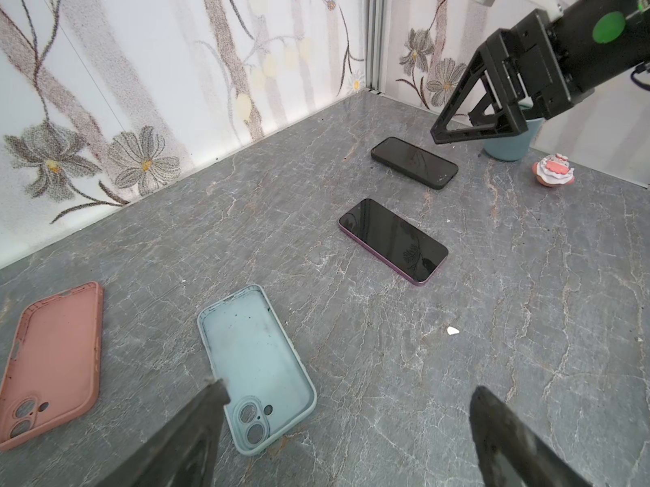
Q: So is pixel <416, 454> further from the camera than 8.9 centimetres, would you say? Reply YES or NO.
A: YES
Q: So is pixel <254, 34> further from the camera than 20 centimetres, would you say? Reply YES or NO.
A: YES
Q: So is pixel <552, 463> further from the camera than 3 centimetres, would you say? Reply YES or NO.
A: YES
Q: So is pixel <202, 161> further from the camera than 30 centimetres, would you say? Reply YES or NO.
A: YES
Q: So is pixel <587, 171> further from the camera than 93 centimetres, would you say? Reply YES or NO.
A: NO
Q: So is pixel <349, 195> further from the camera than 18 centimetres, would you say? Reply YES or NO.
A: YES
